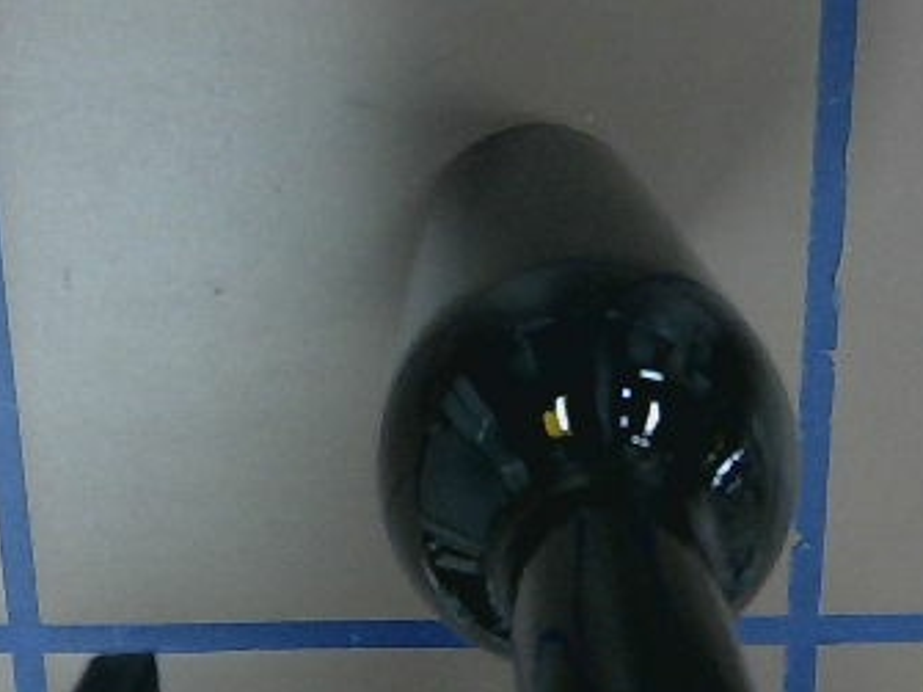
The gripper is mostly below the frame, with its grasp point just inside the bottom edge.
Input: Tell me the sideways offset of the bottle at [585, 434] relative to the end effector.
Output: 1 cm to the right
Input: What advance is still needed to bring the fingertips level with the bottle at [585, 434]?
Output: roughly 4 cm
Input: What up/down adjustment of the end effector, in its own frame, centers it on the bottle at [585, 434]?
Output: 2 cm up
